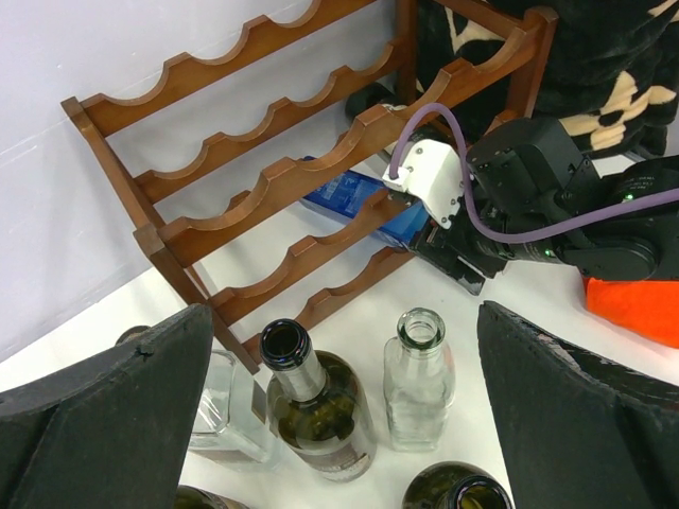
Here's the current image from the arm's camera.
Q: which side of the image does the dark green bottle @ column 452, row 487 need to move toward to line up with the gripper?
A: left
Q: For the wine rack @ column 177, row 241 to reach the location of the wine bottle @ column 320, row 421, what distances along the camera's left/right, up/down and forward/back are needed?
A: 11.0 centimeters right, 12.7 centimeters down and 2.5 centimeters back
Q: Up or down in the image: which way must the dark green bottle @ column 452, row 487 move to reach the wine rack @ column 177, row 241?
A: up
